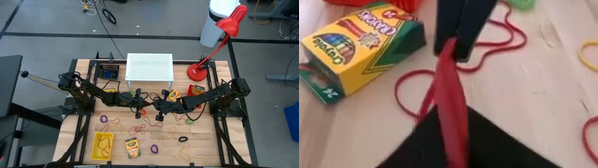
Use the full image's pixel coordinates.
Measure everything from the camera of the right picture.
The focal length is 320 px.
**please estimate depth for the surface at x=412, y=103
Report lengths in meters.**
approximately 0.268 meters

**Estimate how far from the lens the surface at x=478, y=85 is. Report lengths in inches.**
approximately 11.0 inches

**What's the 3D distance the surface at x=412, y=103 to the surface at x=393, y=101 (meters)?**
approximately 0.017 meters

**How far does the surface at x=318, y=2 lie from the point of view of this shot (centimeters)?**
approximately 39.6 centimeters

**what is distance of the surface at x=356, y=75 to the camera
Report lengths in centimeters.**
approximately 27.3 centimeters

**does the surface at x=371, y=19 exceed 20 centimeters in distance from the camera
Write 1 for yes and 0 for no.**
1

